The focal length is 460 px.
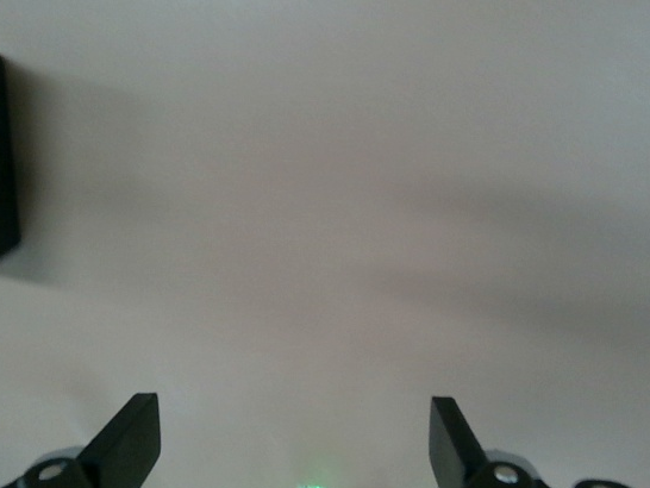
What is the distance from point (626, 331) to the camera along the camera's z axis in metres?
0.49

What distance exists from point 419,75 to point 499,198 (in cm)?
14.3

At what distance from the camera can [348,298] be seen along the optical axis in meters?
0.52

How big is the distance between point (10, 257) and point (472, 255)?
0.54 m

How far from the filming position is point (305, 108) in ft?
1.47

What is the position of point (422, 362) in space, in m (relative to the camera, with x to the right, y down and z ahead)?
(0.112, 0.137, 0.532)

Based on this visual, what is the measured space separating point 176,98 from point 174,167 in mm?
71

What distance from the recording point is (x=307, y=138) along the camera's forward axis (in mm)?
458

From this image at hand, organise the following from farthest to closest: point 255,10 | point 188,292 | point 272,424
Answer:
point 272,424 > point 188,292 > point 255,10

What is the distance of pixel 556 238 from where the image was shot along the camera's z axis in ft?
1.52

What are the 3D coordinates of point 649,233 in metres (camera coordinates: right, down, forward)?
(0.322, -0.010, 0.449)

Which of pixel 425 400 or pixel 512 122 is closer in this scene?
pixel 512 122

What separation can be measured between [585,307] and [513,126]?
8.32 inches

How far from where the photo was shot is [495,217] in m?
0.46

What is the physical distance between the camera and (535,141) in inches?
17.02

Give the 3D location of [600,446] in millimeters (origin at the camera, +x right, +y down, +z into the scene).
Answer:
(330, 243, 544)

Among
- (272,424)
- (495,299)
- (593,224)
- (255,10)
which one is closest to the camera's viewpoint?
(255,10)

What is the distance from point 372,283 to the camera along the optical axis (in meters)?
0.51

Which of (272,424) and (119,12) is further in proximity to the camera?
(272,424)

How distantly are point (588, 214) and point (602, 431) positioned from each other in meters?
0.27

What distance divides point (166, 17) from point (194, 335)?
0.35 meters

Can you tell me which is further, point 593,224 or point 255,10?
point 593,224

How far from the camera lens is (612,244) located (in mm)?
457
